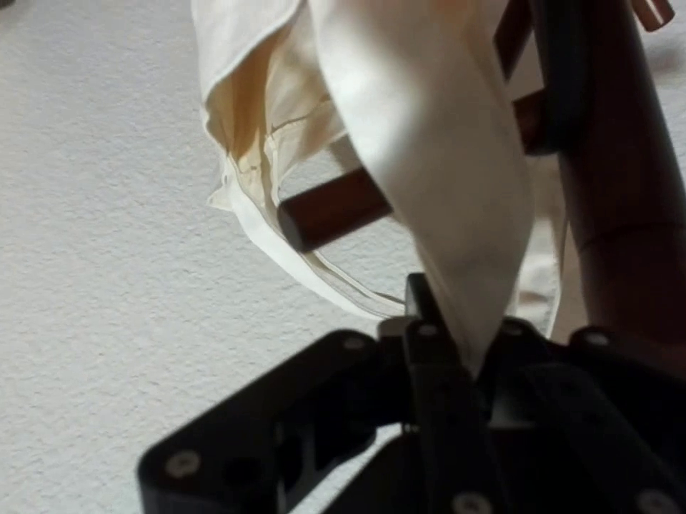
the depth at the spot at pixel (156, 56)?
61.4 cm
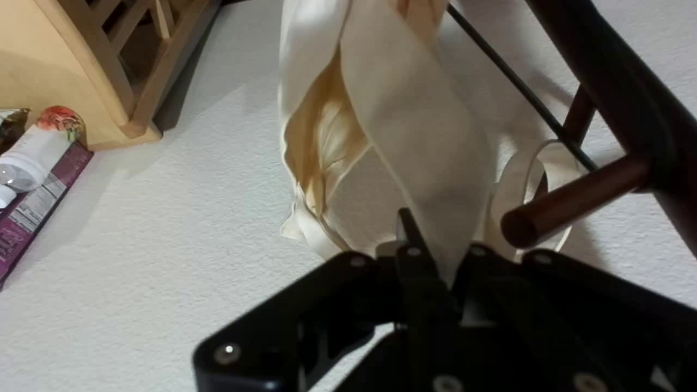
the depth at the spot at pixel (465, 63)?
74.1 cm
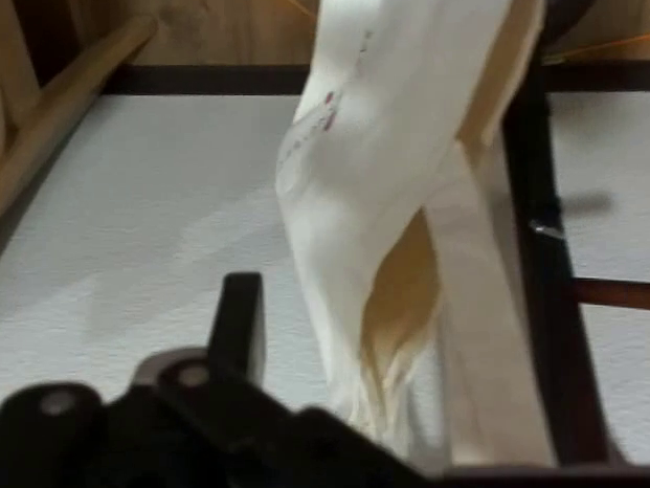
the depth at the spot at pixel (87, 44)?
145.7 cm
